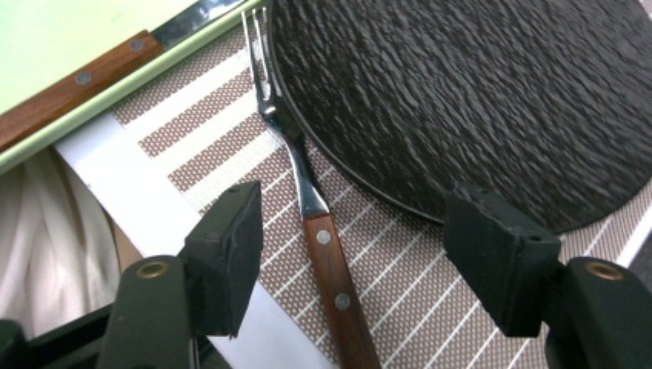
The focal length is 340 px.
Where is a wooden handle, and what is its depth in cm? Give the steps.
Location: (345, 317)
Edges: (322, 299), (354, 289)
Size in the image = sqrt((354 - 322)**2 + (299 - 289)**2) = 34 px
Real size ~ 1.3 cm
Depth = focal length * real size / size in the image = 340 * 1.3 / 34 = 13.0 cm
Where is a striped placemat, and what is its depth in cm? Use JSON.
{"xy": [192, 123], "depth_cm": 16.0}
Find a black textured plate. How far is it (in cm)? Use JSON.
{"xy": [483, 93], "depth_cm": 17.3}
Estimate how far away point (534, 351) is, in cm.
14.3
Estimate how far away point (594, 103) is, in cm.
17.1
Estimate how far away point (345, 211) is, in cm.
15.4
